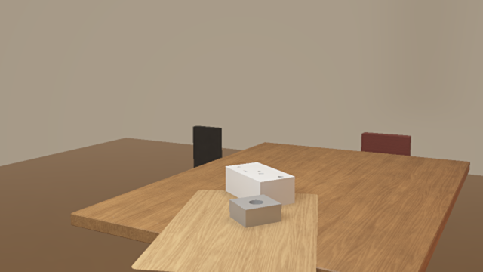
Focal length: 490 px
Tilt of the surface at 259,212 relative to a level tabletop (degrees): 90
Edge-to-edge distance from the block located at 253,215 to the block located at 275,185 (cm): 1.3
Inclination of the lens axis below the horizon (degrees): 10
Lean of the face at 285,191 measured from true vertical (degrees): 0
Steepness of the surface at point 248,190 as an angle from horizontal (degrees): 90
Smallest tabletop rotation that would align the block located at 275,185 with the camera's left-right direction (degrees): 61
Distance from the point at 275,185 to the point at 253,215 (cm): 14.4
